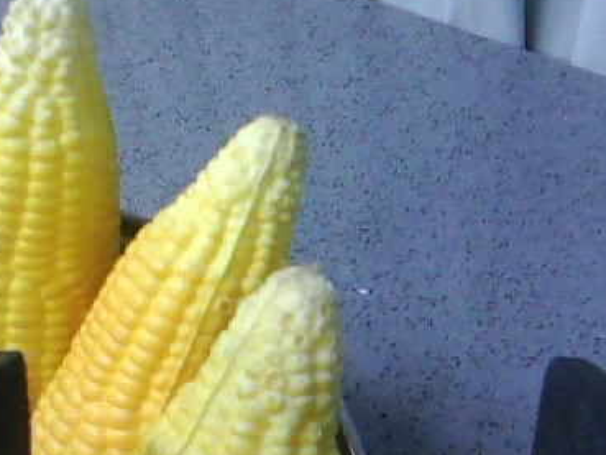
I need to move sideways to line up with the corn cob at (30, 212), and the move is 5.9 centimetres left.
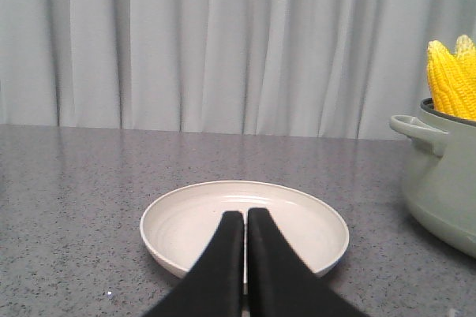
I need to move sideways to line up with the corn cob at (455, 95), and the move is 23.3 centimetres right.
